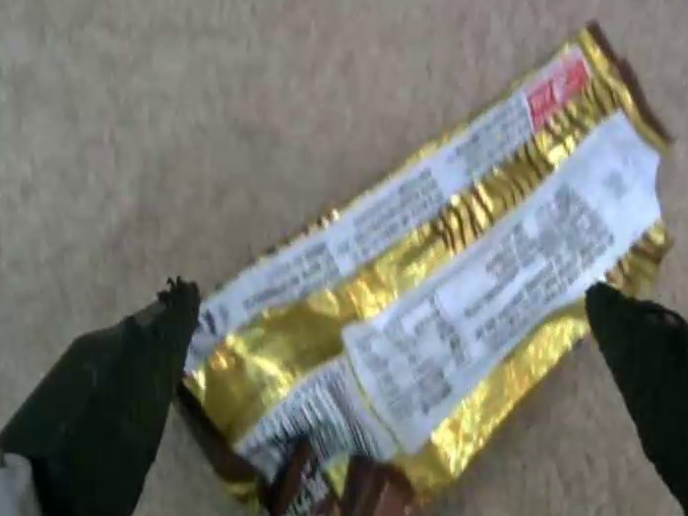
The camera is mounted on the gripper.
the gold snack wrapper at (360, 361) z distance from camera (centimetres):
12.5
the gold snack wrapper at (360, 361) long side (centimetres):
16.3
